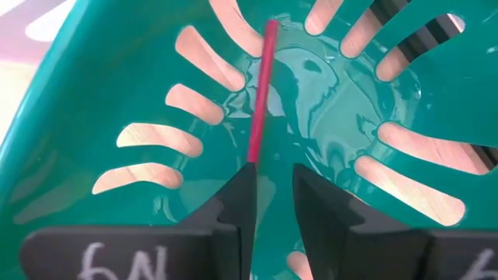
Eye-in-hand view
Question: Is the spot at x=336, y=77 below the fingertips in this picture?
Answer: No

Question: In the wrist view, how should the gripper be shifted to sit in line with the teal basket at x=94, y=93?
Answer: Left by 68 mm; up by 39 mm

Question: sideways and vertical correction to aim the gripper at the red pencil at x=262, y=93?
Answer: Left by 2 mm; up by 27 mm

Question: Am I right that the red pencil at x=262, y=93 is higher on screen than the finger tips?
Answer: Yes

